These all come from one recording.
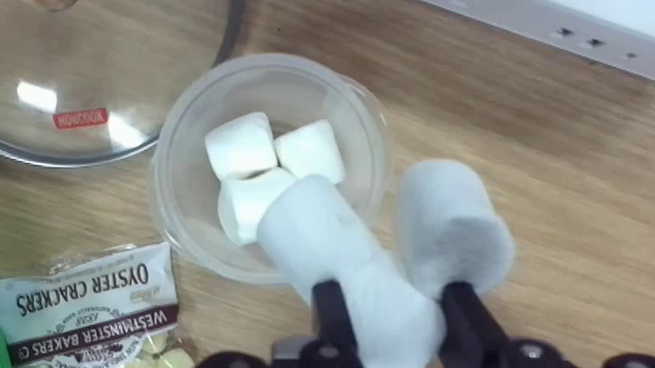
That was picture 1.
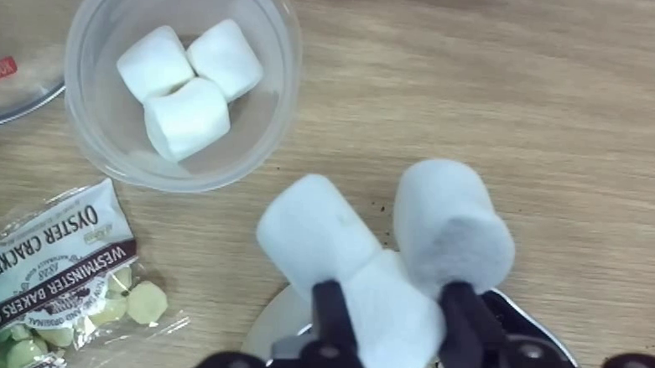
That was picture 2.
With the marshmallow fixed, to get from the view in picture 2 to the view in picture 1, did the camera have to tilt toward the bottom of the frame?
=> No.
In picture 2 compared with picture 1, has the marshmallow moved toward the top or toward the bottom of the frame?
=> Toward the top.
